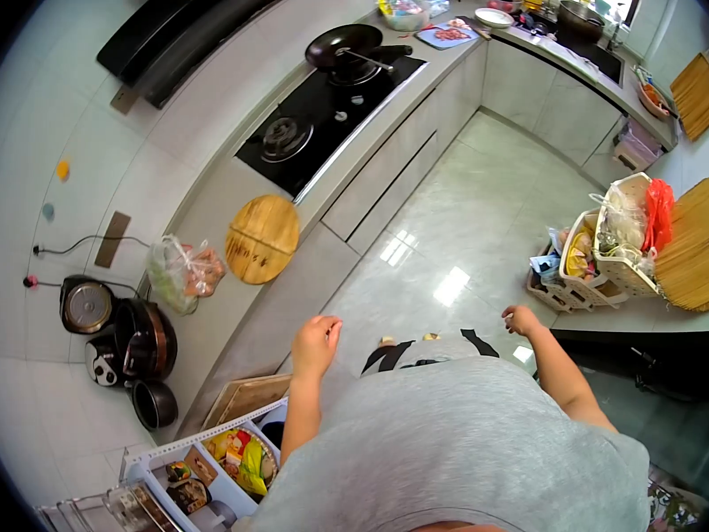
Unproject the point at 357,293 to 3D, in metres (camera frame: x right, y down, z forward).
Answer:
(0.018, 0.164, 1.613)

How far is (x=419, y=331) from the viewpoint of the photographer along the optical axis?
140.9 cm

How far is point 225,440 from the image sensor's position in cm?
98.9

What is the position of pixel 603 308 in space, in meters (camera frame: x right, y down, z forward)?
(1.054, 0.186, 0.783)

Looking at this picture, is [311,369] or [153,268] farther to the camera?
[153,268]

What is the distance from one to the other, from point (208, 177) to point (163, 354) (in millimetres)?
749

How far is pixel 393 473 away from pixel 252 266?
78.1 cm

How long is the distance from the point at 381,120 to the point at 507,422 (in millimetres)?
923

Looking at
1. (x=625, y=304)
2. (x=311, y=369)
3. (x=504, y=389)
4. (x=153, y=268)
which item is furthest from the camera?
(x=153, y=268)

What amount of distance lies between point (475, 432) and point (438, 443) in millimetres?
35

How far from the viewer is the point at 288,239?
2.701 feet

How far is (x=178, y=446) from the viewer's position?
0.662 meters

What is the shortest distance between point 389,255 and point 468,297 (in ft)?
1.693

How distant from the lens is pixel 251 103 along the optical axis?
0.980m

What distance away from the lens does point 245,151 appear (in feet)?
3.304

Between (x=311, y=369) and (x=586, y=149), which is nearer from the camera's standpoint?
(x=311, y=369)

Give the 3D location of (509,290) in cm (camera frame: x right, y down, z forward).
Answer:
(86.4, 13.8, 134.7)

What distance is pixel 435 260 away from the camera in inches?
58.90

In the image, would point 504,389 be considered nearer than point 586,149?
Yes

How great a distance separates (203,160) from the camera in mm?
967

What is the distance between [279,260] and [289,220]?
13.2cm

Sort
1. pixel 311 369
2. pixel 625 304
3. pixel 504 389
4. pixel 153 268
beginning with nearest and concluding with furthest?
pixel 504 389 < pixel 311 369 < pixel 625 304 < pixel 153 268

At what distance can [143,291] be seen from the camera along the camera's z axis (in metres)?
0.983
